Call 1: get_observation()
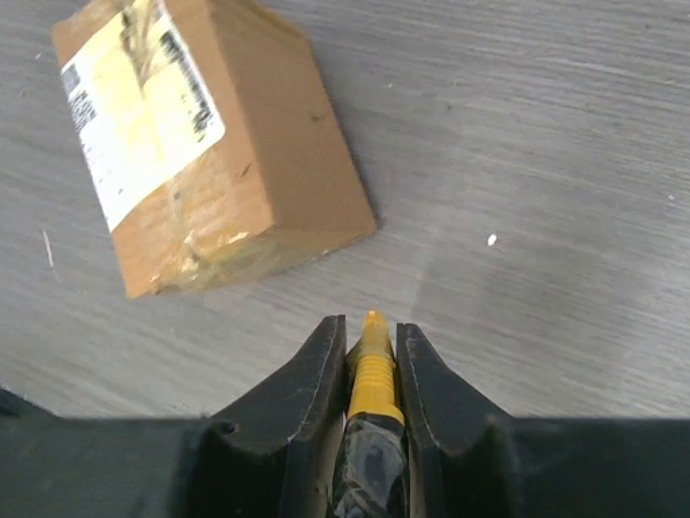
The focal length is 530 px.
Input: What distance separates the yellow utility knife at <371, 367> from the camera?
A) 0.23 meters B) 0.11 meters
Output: B) 0.11 meters
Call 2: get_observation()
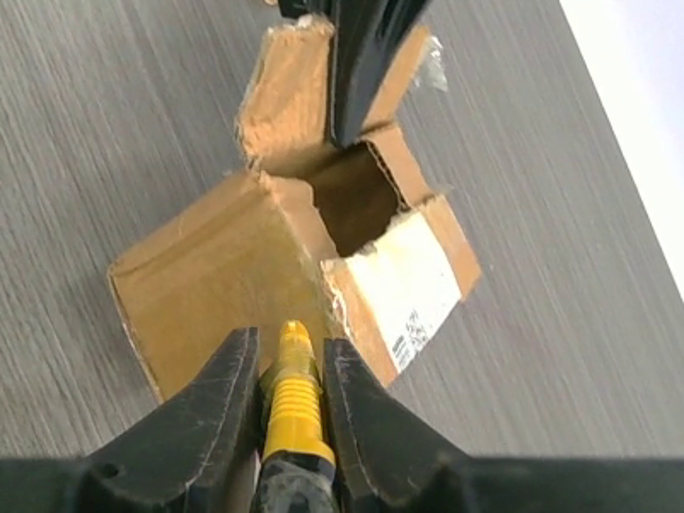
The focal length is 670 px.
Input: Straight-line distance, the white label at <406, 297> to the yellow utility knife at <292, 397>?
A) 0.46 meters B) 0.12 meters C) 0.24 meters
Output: B) 0.12 meters
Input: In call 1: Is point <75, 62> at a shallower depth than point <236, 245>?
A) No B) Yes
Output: A) No
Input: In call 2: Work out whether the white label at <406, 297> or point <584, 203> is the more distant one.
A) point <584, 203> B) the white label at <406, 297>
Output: A) point <584, 203>
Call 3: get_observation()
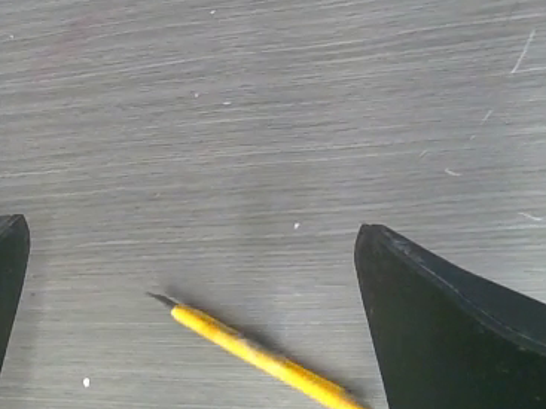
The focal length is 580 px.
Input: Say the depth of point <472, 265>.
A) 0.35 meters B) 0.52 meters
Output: A) 0.35 meters
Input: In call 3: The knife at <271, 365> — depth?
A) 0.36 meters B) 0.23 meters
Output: A) 0.36 meters
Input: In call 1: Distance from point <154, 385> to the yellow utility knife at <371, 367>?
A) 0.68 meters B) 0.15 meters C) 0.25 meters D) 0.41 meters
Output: C) 0.25 meters
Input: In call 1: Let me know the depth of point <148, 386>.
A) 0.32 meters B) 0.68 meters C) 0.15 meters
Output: A) 0.32 meters
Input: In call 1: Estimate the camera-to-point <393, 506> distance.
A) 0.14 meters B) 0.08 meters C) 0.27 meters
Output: B) 0.08 meters
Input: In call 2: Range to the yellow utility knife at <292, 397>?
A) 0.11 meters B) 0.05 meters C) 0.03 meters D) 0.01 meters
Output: A) 0.11 meters
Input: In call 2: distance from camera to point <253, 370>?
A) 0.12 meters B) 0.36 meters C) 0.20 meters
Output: A) 0.12 meters
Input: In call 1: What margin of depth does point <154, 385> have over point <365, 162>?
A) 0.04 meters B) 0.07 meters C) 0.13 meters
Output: A) 0.04 meters
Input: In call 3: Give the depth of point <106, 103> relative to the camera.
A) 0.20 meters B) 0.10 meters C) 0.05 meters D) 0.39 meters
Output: D) 0.39 meters
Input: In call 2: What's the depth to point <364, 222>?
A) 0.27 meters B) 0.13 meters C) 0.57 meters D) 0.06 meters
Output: A) 0.27 meters
